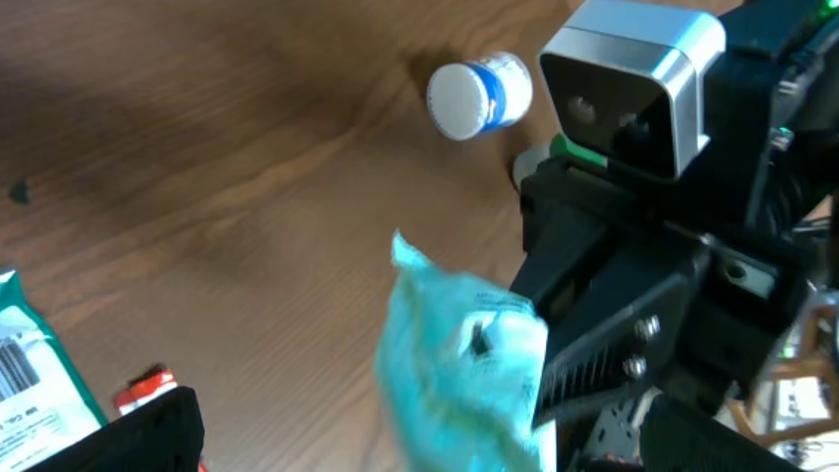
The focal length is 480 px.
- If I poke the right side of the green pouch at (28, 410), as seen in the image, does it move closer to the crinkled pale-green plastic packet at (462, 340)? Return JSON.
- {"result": "no"}
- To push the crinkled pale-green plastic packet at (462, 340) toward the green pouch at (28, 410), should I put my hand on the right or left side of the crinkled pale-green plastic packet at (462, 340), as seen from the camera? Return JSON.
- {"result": "right"}
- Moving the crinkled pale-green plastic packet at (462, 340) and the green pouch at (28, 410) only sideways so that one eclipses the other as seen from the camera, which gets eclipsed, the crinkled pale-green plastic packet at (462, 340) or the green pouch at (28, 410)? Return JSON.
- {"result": "the green pouch"}
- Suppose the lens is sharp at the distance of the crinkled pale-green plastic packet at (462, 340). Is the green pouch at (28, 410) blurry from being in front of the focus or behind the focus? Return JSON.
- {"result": "behind the focus"}
